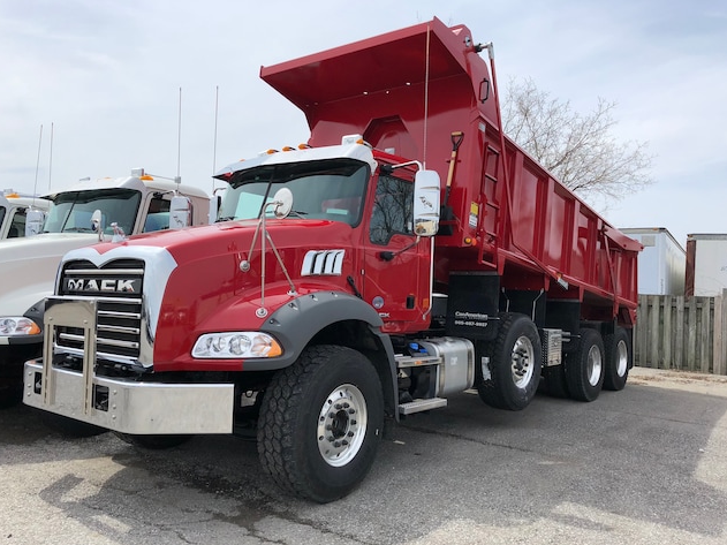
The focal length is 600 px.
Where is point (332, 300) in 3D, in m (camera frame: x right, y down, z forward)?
(-0.22, 0.20, 4.23)

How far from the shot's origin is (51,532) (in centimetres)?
358

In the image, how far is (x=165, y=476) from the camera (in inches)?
185

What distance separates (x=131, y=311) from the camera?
3875 millimetres

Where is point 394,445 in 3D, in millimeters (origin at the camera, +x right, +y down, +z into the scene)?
(303, 1681, 5800)

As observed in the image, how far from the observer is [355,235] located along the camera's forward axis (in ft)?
15.8

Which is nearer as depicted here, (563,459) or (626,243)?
(563,459)

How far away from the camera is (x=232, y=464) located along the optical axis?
5.06m

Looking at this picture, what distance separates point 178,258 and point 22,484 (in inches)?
87.5

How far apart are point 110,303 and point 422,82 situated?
3.84 m

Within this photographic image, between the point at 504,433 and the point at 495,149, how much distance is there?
10.0 ft

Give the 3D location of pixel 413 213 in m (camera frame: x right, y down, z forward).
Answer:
(0.44, -0.52, 5.25)

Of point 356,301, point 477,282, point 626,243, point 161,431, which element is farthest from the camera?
point 626,243

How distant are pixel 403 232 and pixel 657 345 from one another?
34.8ft

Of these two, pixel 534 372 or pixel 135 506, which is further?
pixel 534 372

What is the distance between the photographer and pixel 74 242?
6288 mm

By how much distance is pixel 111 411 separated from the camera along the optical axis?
12.0ft

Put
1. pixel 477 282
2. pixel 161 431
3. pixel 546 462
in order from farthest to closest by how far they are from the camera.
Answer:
pixel 477 282 > pixel 546 462 > pixel 161 431

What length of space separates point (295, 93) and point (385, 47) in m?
1.48

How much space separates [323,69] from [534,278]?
358 cm

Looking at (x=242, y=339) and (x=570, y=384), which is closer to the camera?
(x=242, y=339)

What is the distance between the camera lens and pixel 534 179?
730cm

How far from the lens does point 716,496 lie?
4599 mm
